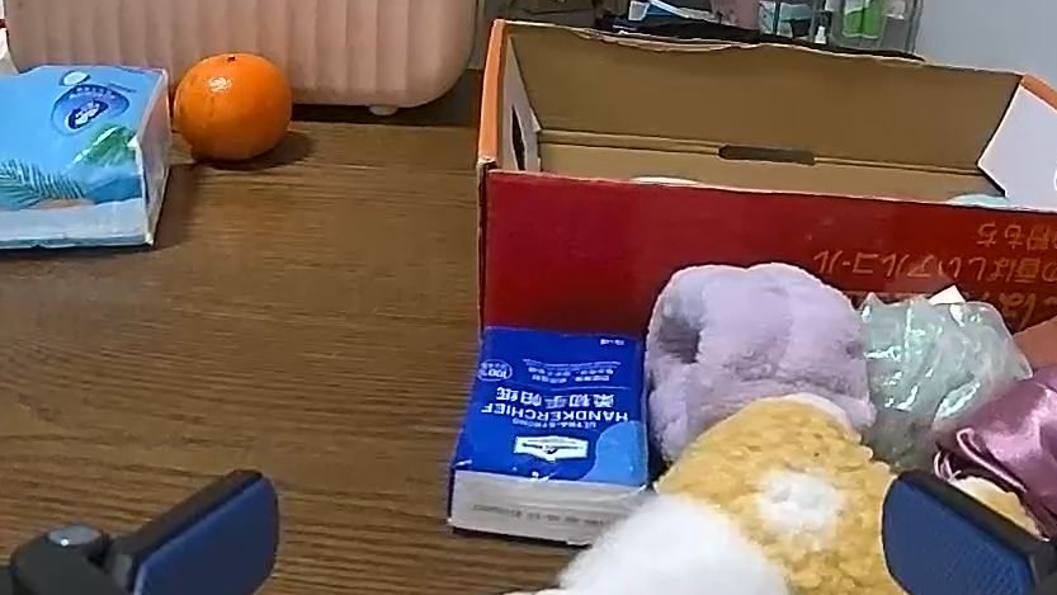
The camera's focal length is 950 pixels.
Operator: From what you can see, is the blue tissue pack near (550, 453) narrow enough to fit between fingers opened to 0.02 m?
[1] Yes
[2] No
Robot: [2] No
Operator: Depth from the camera, the plush toy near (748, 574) as reference: is the cardboard box near (577, 196) closer or farther?
[1] farther
[2] closer
Robot: [1] farther
Operator: In image coordinates, must the blue tissue pack move up or down to reach the plush toy?
[1] down
[2] up
Robot: [1] down
Operator: Horizontally, relative to the plush toy, is the blue tissue pack left or right in the picture?
[1] left
[2] right
Robot: [1] left
Operator: To put the cardboard box near (577, 196) where the plush toy is, should it go right or left in the photo?
[1] right
[2] left
Robot: [1] right
Operator: in the picture, is the blue tissue pack down or up relative to the cardboard box near (577, 196)?
[1] up
[2] down
Robot: [2] down
